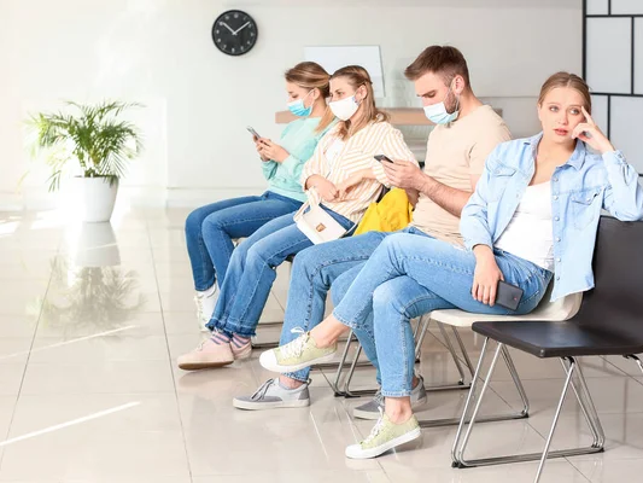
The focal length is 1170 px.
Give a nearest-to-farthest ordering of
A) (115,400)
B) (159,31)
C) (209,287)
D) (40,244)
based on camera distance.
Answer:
(115,400), (209,287), (40,244), (159,31)

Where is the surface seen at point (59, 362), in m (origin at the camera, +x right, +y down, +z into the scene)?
(-0.96, 0.45, 4.29)

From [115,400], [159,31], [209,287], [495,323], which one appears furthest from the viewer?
[159,31]

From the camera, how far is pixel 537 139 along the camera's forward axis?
331 cm

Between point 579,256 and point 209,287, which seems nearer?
point 579,256

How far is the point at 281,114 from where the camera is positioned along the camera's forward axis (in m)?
7.36

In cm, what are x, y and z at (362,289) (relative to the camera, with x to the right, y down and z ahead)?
(12, 14, 334)

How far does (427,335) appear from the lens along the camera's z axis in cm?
479

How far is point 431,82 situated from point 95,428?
1471 mm

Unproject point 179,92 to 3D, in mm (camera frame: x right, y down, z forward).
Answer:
(-1062, -1111, 8720)

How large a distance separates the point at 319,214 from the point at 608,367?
1200 millimetres

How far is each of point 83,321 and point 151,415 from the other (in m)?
1.41

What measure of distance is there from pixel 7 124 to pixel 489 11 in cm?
371

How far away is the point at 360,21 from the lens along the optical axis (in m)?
8.77

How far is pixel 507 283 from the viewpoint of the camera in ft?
10.4

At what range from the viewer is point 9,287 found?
5.71 metres

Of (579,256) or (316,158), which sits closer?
(579,256)

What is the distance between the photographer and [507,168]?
3251 millimetres

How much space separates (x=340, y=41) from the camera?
8781 millimetres

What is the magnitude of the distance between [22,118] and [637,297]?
21.2ft

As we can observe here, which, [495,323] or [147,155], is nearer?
[495,323]

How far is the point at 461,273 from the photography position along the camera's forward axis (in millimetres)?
3199

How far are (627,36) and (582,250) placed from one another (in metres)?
4.80
